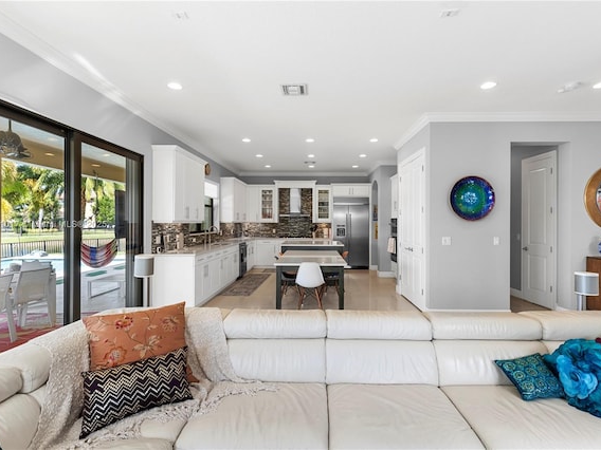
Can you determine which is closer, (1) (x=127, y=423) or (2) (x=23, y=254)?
(1) (x=127, y=423)

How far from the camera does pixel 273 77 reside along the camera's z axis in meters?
3.11

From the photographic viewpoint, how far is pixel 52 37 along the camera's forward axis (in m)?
2.53

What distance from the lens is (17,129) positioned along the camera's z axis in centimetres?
257

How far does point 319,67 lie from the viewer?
287cm

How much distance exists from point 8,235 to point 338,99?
3410 mm

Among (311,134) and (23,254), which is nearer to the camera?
(23,254)

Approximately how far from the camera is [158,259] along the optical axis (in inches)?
173

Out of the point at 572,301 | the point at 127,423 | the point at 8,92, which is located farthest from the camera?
the point at 572,301

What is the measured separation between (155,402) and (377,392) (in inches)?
46.7

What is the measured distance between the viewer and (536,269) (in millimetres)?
4728

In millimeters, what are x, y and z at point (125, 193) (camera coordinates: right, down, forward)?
(-2317, -415, 4114)

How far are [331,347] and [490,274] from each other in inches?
129

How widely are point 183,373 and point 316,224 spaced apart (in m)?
7.74

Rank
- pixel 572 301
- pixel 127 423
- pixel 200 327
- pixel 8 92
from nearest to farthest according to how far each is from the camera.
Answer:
1. pixel 127 423
2. pixel 200 327
3. pixel 8 92
4. pixel 572 301

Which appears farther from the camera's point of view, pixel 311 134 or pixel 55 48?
pixel 311 134

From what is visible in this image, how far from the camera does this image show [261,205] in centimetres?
911

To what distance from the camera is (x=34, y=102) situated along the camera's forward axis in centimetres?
263

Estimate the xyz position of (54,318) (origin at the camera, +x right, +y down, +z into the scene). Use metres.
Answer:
(-2.32, 0.89, 2.95)

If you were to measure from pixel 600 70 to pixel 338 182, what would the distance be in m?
6.52

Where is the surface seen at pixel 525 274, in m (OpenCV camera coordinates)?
(3.81, 0.83, 5.01)

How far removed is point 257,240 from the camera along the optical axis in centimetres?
883

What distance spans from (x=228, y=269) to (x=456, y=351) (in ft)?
16.2
